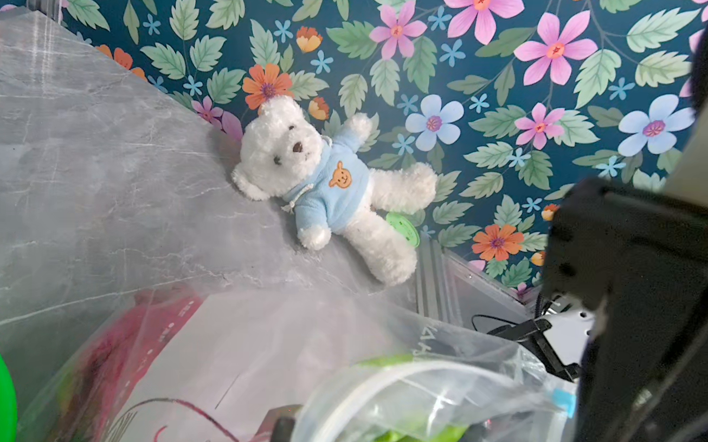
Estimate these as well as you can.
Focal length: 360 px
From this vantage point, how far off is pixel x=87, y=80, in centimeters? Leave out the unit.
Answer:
46.1
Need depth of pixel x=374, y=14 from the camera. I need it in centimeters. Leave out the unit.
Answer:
54.0
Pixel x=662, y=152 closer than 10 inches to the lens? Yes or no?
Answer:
No.
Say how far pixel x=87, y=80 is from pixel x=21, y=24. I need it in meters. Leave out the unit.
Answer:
0.121
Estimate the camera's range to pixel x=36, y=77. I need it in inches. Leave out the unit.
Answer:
16.2
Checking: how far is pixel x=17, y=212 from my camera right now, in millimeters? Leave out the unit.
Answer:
304
